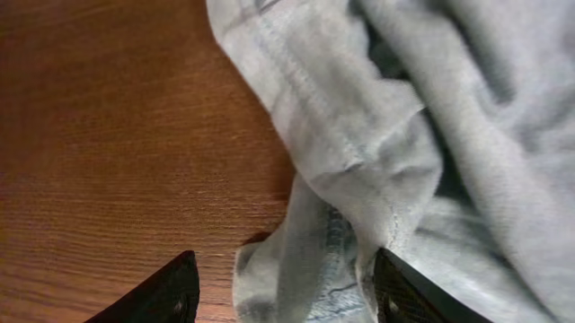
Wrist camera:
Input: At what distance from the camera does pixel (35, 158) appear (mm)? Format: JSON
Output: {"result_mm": 162}
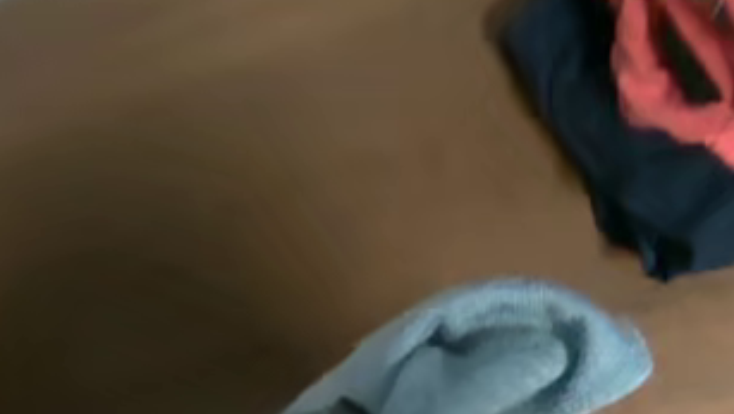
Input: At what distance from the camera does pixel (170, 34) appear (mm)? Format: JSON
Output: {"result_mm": 649}
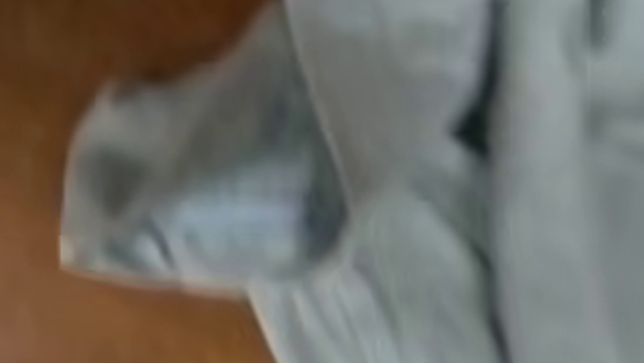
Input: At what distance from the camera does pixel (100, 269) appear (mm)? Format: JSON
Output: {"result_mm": 164}
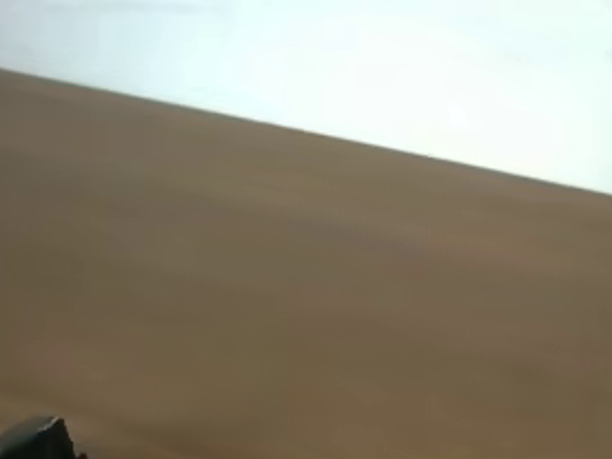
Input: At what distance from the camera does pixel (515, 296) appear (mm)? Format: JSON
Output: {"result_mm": 456}
